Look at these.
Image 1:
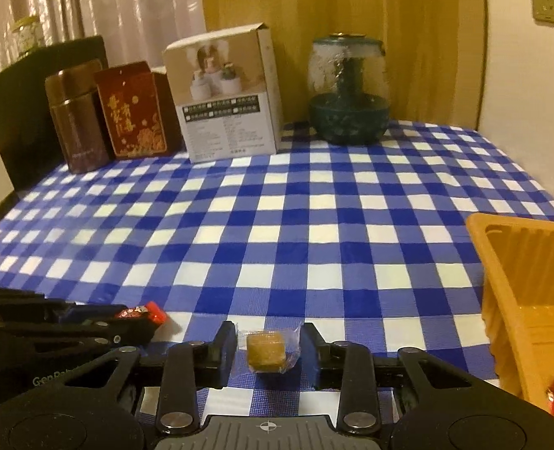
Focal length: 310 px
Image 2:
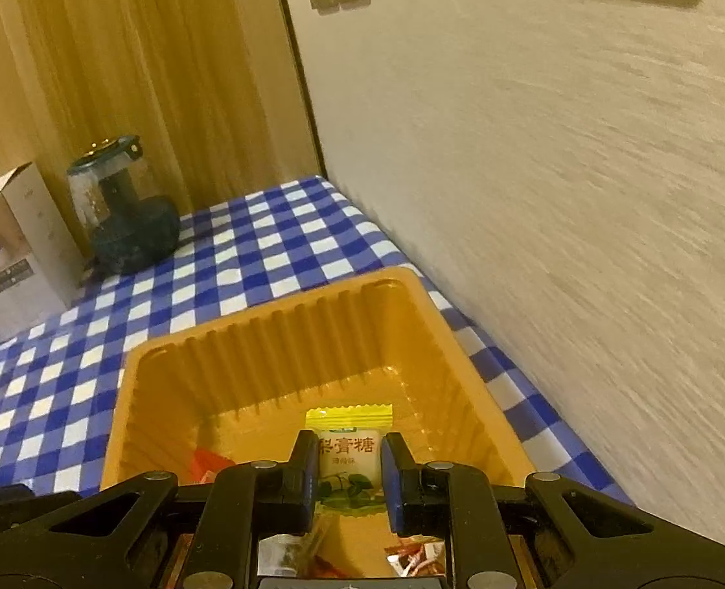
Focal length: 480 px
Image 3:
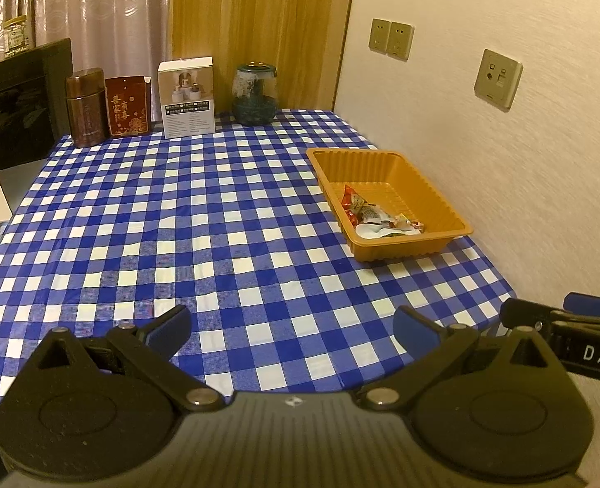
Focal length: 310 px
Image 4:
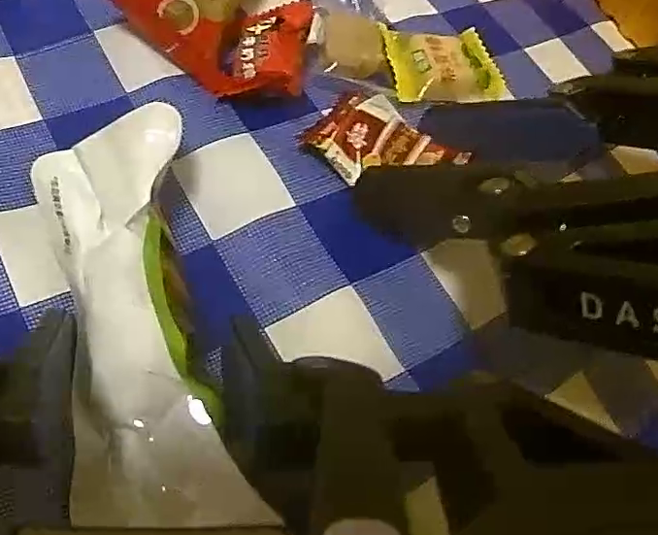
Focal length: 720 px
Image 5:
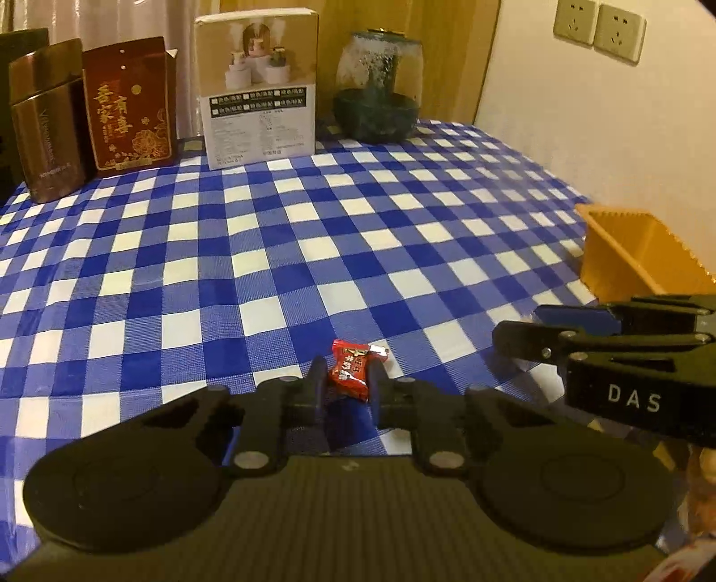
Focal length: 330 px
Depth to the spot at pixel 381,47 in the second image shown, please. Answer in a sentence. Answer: The distance from the camera to the spot at pixel 381,47 in the second image shown comes out to 36.2 cm.
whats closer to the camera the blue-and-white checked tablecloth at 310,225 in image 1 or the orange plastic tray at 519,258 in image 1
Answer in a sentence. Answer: Depth-wise, of the blue-and-white checked tablecloth at 310,225 in image 1 and the orange plastic tray at 519,258 in image 1, the nearer is the orange plastic tray.
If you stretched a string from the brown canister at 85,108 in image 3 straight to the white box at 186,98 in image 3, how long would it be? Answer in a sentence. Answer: Taking depth into account, the brown canister at 85,108 in image 3 and the white box at 186,98 in image 3 are 26.7 cm apart.
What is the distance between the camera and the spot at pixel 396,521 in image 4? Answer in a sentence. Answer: The distance between the lens and the spot at pixel 396,521 in image 4 is 7.1 cm.
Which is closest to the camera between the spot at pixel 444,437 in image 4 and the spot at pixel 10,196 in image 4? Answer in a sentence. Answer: In the depth comparison of the spot at pixel 444,437 in image 4 and the spot at pixel 10,196 in image 4, the closer one is the spot at pixel 444,437 in image 4.
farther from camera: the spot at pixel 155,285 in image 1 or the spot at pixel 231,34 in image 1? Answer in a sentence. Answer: Ranking the spot at pixel 155,285 in image 1 and the spot at pixel 231,34 in image 1 by depth, the farther comes out as the spot at pixel 231,34 in image 1.
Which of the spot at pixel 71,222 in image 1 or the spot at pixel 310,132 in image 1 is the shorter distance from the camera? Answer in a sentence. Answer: When the spot at pixel 71,222 in image 1 and the spot at pixel 310,132 in image 1 are compared by distance to the camera, the closer is the spot at pixel 71,222 in image 1.
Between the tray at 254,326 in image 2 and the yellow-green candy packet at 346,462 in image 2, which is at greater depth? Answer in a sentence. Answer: Of the tray at 254,326 in image 2 and the yellow-green candy packet at 346,462 in image 2, the more remote from the camera is the tray.
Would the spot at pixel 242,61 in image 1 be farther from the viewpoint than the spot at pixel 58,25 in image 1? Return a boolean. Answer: false
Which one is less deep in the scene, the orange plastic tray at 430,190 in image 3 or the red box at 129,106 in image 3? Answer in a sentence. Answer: Between the red box at 129,106 in image 3 and the orange plastic tray at 430,190 in image 3, the nearer to the camera turns out to be the orange plastic tray.
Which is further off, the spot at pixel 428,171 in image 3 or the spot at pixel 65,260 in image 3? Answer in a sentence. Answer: Depth comparison of the spot at pixel 428,171 in image 3 and the spot at pixel 65,260 in image 3: the farther is the spot at pixel 428,171 in image 3.
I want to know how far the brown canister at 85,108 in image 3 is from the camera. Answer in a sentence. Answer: In camera coordinates, the brown canister at 85,108 in image 3 has a depth of 56.8 cm.
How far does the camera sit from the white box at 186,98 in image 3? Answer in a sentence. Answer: Seen from the camera, the white box at 186,98 in image 3 lies at a depth of 63.9 cm.
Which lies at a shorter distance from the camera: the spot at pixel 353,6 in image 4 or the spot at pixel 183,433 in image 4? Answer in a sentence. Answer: Of the spot at pixel 353,6 in image 4 and the spot at pixel 183,433 in image 4, the camera is closer to the spot at pixel 183,433 in image 4.
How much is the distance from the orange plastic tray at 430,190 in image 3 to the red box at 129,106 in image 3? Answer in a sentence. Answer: Between the orange plastic tray at 430,190 in image 3 and the red box at 129,106 in image 3, the distance is 70.9 cm.
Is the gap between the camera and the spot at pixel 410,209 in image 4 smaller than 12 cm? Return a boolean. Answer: false
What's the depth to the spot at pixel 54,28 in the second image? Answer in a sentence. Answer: The estimated depth of the spot at pixel 54,28 in the second image from the camera is 47.7 cm.
